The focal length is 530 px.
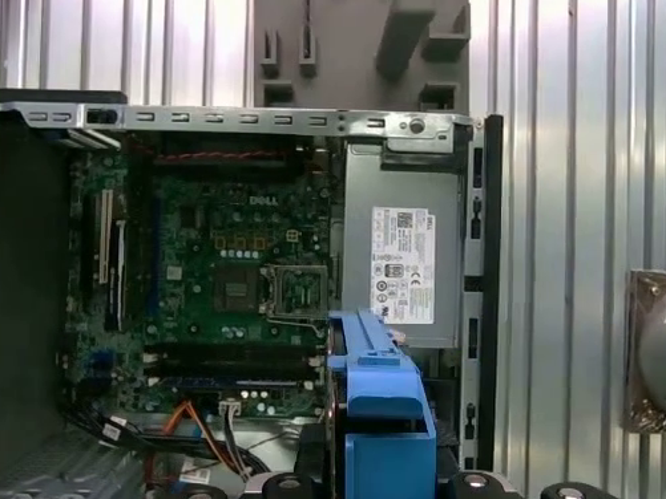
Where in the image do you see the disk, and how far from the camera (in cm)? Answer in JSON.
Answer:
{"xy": [382, 413], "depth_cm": 12.3}

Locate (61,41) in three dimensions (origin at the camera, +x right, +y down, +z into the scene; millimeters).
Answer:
(-265, -203, 512)

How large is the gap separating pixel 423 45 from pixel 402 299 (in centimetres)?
26.6

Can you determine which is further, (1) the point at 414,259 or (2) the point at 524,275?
(2) the point at 524,275

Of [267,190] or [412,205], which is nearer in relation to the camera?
[412,205]

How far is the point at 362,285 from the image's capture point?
35.3 cm

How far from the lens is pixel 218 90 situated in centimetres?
51.3

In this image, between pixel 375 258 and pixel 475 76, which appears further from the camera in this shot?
pixel 475 76

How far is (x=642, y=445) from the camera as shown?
0.519 m

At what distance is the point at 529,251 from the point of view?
1.700 ft

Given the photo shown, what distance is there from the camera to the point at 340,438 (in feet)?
0.414

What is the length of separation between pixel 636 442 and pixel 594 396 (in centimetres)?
6.3

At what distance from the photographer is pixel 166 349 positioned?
0.486 m

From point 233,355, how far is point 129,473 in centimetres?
12.8

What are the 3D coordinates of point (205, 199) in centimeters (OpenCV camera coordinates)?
(-11.9, -4.7, 49.3)

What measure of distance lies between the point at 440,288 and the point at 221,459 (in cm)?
23.7

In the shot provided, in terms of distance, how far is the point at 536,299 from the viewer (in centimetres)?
51.6

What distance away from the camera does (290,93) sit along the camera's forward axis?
48.9cm
